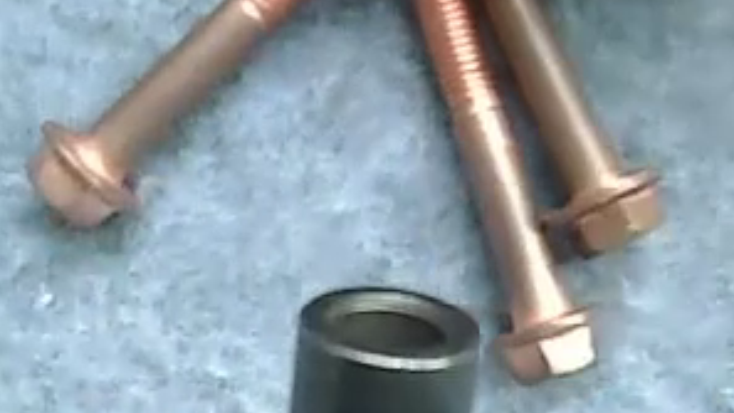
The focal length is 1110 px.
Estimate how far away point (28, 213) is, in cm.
19.6
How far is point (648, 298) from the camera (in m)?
0.19
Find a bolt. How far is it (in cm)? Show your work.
Pixel: (80, 171)
Edge pixels: (43, 200), (295, 9)
Size in the image = sqrt((295 - 43)^2 + (200 - 9)^2) = 316 px
Physical size: about 5.2 cm
Depth = focal length * physical size / size in the image = 1110 * 5.2 / 316 = 18.3 cm
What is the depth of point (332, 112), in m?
0.19
